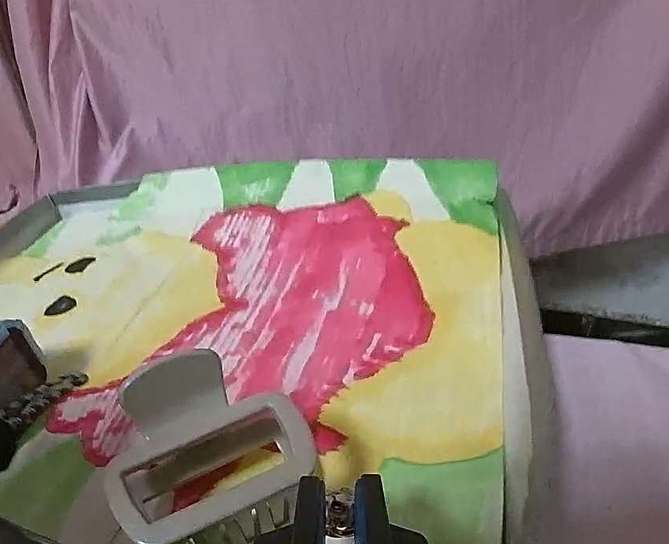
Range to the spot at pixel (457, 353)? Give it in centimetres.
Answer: About 19.6 cm from the camera.
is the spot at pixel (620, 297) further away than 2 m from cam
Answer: No.
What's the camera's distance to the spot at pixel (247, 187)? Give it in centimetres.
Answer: The camera is 31.0 cm from the spot at pixel (247, 187).
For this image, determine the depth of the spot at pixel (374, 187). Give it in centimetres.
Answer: 28.8 cm or so.
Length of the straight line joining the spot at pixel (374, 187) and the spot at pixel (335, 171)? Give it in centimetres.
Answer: It's about 2.7 cm.
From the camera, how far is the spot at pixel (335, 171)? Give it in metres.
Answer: 0.298 m from the camera.
